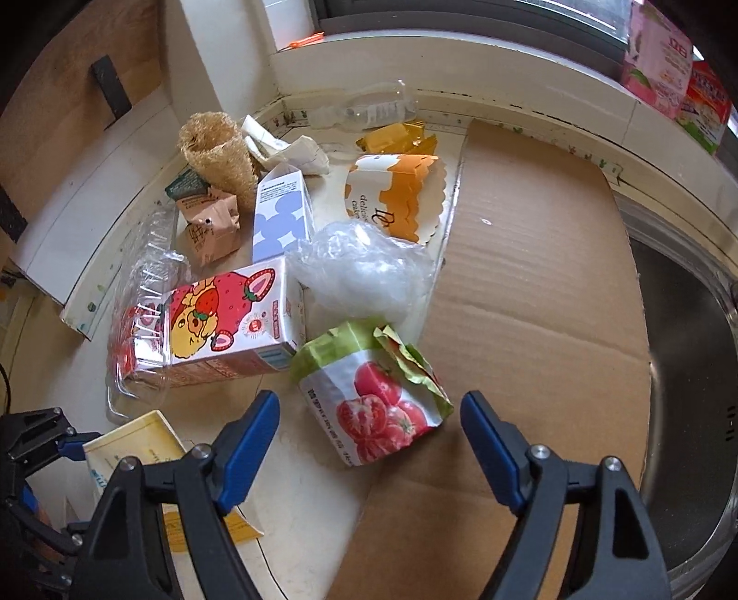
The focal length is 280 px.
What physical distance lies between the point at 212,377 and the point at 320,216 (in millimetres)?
140

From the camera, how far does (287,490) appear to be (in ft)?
0.401

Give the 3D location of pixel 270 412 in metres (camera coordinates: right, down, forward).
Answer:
(-0.040, 0.039, 0.105)

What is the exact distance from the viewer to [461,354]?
0.452 feet

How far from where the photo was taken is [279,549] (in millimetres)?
106

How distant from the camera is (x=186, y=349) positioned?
0.127m

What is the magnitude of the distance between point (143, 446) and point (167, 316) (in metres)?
0.076

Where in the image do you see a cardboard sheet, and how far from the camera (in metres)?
(531,286), 0.150 metres

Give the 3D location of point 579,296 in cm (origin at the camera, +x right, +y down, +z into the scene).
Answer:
(13.3, -1.3, 14.4)

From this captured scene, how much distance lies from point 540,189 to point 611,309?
116mm

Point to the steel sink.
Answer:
(687, 351)

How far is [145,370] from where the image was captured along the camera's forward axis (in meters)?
0.123

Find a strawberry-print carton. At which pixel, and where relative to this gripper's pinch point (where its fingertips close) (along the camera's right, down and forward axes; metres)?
(222, 319), offset (-0.078, -0.035, 0.004)

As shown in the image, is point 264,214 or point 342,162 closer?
point 264,214

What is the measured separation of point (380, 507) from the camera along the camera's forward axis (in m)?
0.109

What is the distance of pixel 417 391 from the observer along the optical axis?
0.118 meters

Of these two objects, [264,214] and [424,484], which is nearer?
[424,484]

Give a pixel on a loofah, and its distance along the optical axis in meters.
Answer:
(217,153), 0.150 meters

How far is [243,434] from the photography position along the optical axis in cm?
8.2

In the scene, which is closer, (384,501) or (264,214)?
(384,501)

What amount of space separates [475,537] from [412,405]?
0.076 meters
